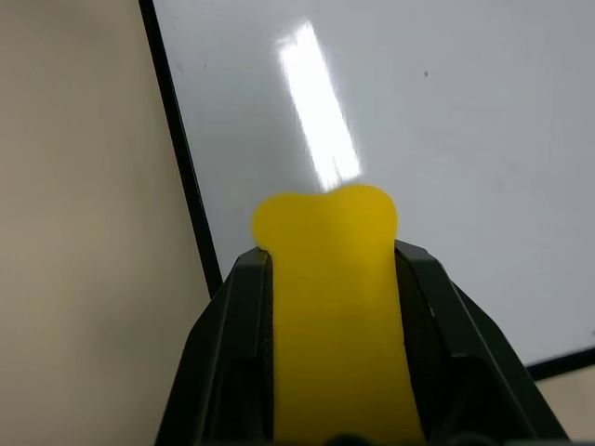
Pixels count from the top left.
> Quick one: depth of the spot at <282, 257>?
about 8.8 cm
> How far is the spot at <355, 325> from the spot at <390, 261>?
about 1.7 cm
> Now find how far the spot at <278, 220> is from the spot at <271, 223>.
about 0.2 cm
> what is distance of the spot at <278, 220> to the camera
about 9.2 cm
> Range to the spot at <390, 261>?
about 8.5 cm
